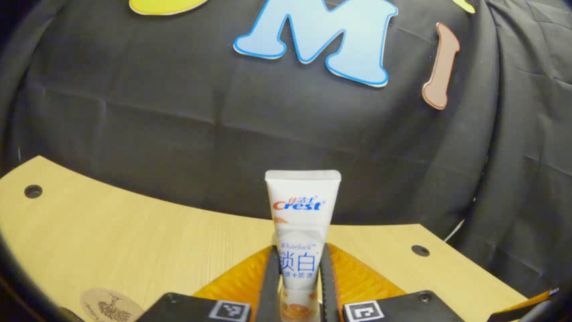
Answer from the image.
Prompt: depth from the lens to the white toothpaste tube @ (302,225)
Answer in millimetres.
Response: It's roughly 102 millimetres from the lens.

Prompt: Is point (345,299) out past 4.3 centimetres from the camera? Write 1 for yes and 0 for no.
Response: 1

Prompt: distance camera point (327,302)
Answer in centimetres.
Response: The camera is 7.4 centimetres from point (327,302).

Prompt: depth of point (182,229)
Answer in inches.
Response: Looks like 15.1 inches.

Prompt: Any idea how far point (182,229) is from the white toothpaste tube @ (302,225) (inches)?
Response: Around 14.9 inches.

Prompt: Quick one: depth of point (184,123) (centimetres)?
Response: The camera is 48.3 centimetres from point (184,123).

